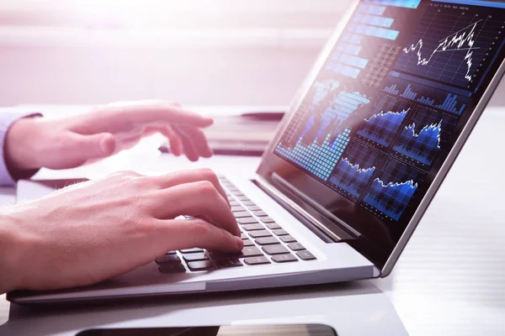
the laptop hinge or the surface at [121, 244] nearer camera: the surface at [121, 244]
closer to viewer the surface at [107, 249] vs the surface at [390, 31]: the surface at [107, 249]
the surface at [115, 257] distance from lens: 51 cm
the surface at [390, 31] to the laptop hinge at [307, 210] dist: 17 cm
